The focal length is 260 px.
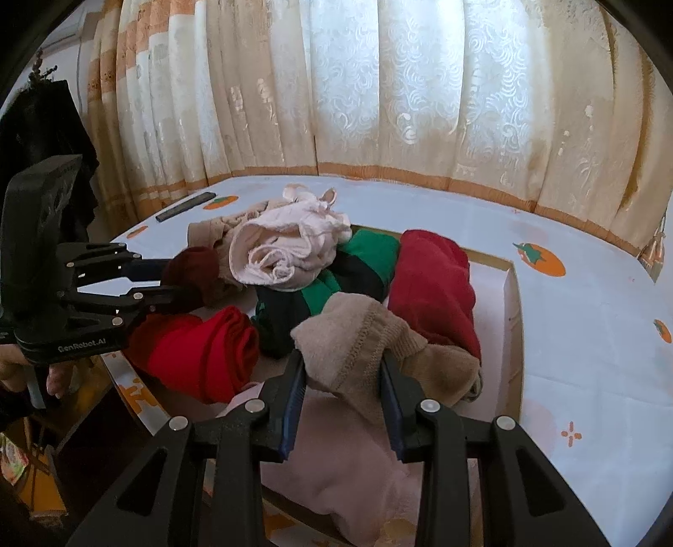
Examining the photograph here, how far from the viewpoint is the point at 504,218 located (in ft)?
1.210

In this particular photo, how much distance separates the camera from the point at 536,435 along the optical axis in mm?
112

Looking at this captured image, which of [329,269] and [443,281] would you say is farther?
[329,269]

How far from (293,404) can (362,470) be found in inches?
1.68

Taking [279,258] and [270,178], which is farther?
[270,178]

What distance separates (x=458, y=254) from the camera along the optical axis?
210 mm

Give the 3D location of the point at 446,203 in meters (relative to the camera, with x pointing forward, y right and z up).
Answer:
(0.417, 0.192, 0.154)

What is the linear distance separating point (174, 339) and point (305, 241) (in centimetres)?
10.3

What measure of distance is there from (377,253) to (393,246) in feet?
0.058

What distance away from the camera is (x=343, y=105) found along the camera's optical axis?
0.450 meters

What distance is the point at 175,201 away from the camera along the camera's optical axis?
0.828m

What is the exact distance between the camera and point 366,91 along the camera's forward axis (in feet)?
1.350

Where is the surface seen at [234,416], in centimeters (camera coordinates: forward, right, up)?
(7.0, -3.3, -4.0)

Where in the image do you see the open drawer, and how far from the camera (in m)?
[511, 303], 0.191 m

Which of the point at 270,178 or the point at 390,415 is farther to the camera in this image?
the point at 270,178

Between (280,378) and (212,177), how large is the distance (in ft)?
2.891

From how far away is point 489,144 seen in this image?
36.7cm

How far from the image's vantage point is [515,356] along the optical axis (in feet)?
0.473
